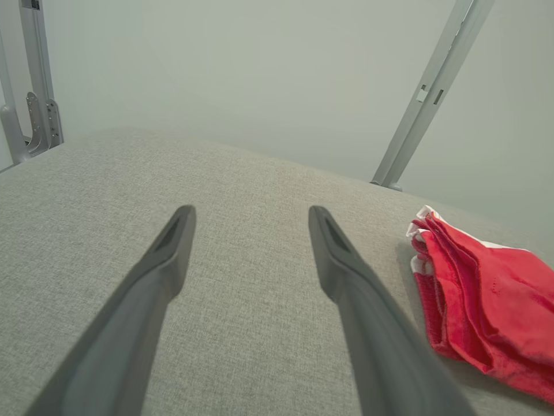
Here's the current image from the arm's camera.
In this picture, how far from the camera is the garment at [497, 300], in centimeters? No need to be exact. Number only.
22
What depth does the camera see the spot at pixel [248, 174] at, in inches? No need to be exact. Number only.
15
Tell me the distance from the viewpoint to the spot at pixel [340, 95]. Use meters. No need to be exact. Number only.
0.71
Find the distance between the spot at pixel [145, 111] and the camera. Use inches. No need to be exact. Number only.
30
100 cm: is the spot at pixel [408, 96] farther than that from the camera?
Nope
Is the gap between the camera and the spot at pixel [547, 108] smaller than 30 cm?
Nope
